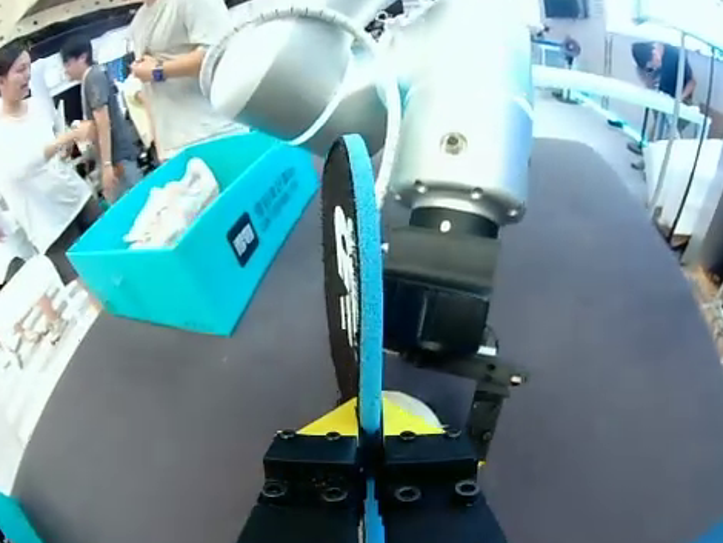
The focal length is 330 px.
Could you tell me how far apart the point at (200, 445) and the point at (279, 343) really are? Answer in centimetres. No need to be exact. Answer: The segment joining the point at (200, 445) and the point at (279, 343) has a length of 15 centimeters.
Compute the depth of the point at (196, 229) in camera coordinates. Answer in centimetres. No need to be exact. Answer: The estimated depth of the point at (196, 229) from the camera is 31 centimeters.
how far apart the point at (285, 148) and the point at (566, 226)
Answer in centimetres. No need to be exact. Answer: The straight-line distance between the point at (285, 148) and the point at (566, 226) is 46 centimeters.
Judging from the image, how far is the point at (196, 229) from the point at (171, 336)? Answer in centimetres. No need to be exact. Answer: The point at (171, 336) lies at a distance from the point at (196, 229) of about 18 centimeters.
